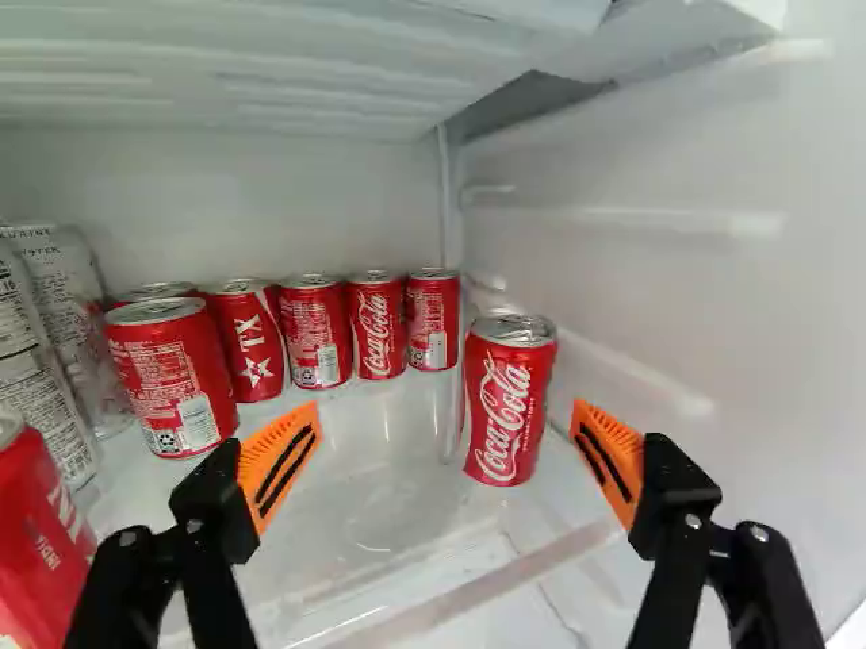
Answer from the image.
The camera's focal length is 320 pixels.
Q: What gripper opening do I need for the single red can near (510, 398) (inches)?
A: 1.7 in
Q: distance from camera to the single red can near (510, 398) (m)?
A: Estimated at 0.176 m.
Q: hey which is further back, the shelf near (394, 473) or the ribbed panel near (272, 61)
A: The shelf.
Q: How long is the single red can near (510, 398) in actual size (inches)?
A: It measures roughly 4.2 in.
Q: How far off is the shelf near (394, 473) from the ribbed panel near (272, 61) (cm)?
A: Approximately 39.4 cm.
